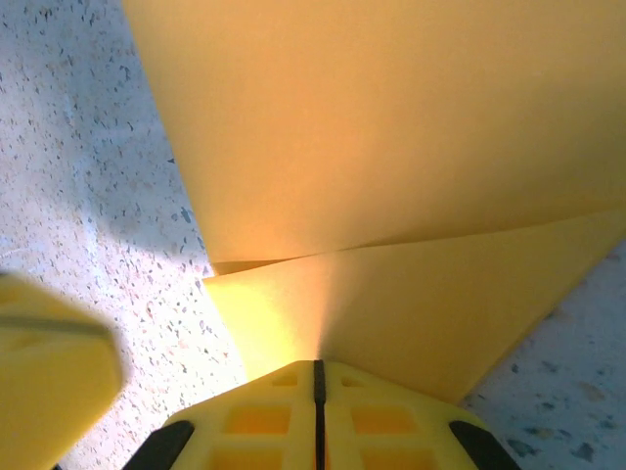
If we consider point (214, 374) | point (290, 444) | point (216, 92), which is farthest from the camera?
point (214, 374)

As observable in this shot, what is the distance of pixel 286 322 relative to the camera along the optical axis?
9.7cm

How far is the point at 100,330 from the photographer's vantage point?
7.8 cm

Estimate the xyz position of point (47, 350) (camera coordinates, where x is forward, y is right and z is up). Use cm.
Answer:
(6.7, -4.7, -2.0)

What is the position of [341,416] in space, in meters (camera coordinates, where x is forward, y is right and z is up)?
(0.064, 0.005, -0.030)

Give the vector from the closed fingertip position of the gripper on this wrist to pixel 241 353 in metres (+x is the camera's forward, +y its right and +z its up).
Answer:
(0.020, -0.023, 0.001)

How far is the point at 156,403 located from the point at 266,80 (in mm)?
144

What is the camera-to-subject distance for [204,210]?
0.348 feet

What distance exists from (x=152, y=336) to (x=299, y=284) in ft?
0.28

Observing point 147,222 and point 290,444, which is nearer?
point 290,444

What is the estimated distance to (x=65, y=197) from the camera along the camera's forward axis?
0.16 m

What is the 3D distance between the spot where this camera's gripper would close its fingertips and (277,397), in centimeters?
2.4

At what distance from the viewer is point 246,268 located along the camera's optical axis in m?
0.10

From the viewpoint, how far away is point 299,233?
87 millimetres

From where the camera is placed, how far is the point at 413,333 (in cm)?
7.5

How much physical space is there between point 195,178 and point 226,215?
0.048 feet

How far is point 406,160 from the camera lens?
2.65 inches

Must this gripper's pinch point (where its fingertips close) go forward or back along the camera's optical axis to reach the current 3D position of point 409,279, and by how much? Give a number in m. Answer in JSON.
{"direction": "back", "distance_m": 0.020}

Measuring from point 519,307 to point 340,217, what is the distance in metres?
0.04

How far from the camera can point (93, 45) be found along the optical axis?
0.12m

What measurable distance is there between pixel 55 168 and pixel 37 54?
0.04m

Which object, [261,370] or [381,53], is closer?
[381,53]

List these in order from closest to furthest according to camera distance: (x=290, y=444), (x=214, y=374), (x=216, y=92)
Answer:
(x=290, y=444), (x=216, y=92), (x=214, y=374)

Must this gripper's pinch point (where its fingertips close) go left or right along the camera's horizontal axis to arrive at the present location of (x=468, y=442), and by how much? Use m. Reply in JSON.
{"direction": "right", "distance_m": 0.021}

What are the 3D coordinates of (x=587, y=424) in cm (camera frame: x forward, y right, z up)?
(6.1, 4.4, -3.0)

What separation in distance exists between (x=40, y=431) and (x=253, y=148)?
0.223ft

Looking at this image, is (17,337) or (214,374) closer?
(17,337)
